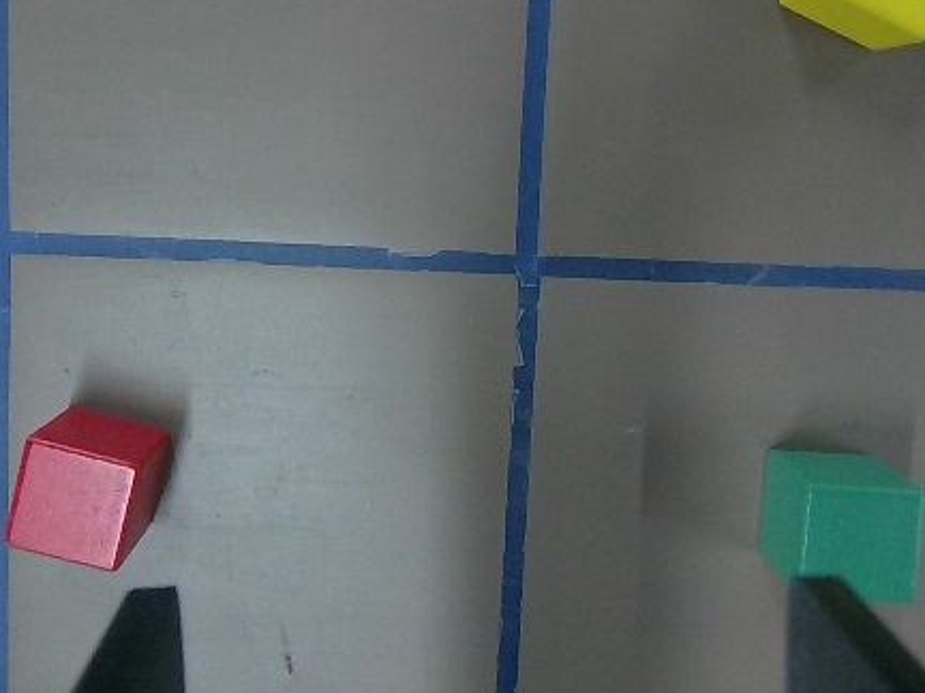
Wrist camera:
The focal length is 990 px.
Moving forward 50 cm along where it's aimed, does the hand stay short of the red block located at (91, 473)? No.
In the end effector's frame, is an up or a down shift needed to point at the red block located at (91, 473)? Down.
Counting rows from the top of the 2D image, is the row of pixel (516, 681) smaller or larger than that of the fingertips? Larger.
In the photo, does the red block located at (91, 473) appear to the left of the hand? Yes.
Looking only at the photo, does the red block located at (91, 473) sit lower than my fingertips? No.
